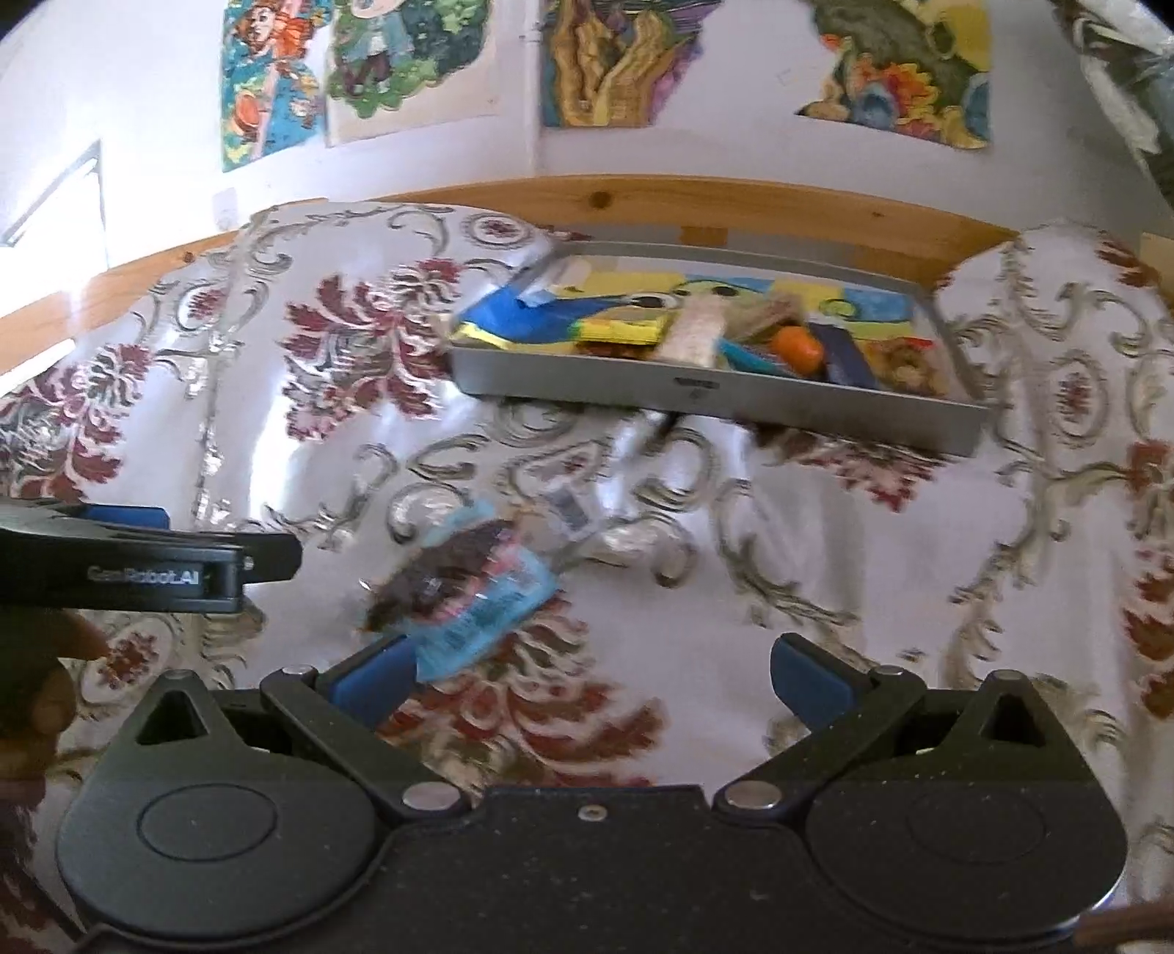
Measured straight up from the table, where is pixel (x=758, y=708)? About 0.0 centimeters.
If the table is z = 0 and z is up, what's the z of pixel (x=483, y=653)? About 0.0 centimeters.
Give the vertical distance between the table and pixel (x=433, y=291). About 11.6 centimeters.
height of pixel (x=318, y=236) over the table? About 18.0 centimeters.
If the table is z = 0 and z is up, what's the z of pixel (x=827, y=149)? About 22.7 centimeters.
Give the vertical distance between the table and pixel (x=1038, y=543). About 2.6 centimeters.
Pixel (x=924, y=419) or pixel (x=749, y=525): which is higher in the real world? Pixel (x=924, y=419).
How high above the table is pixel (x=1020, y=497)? About 4.5 centimeters.
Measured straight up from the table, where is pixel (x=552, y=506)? About 4.3 centimeters.
